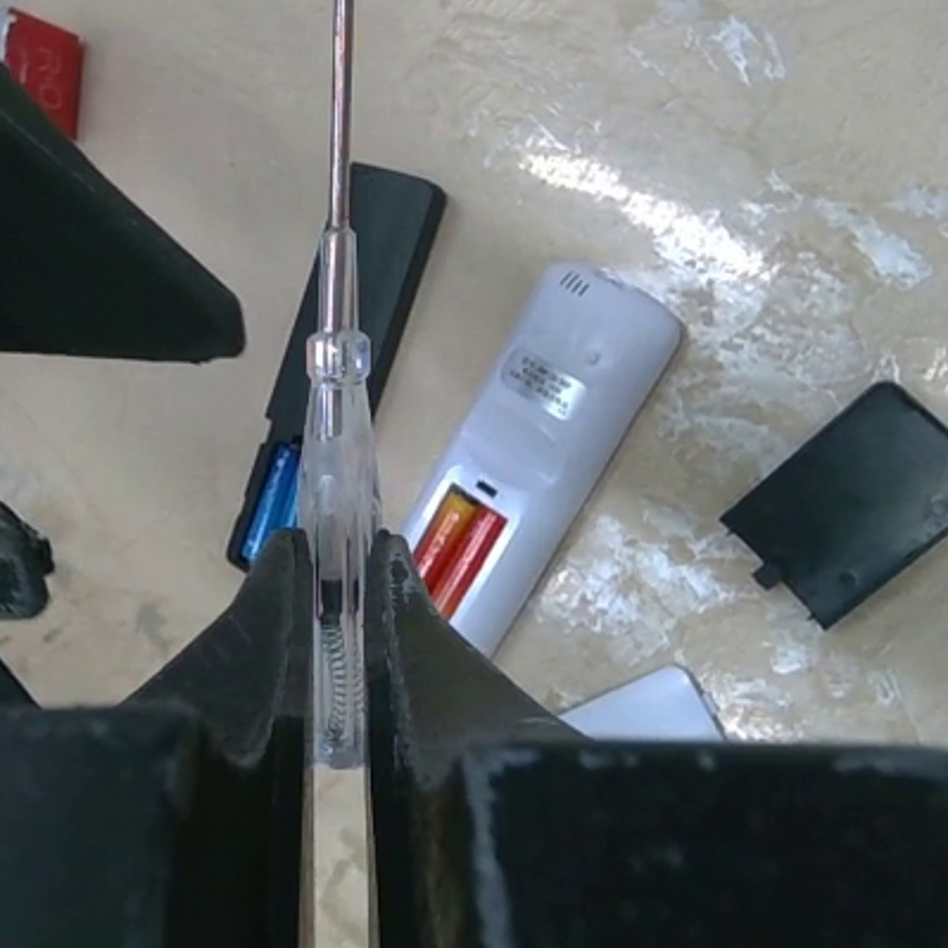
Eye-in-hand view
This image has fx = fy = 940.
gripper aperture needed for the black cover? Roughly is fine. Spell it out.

Four centimetres.

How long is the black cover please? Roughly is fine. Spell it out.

Six centimetres.

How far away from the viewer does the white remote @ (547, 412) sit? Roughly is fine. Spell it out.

Twenty-seven centimetres.

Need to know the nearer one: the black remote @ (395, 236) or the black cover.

The black cover.

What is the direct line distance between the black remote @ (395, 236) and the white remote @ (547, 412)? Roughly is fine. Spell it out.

Eight centimetres.

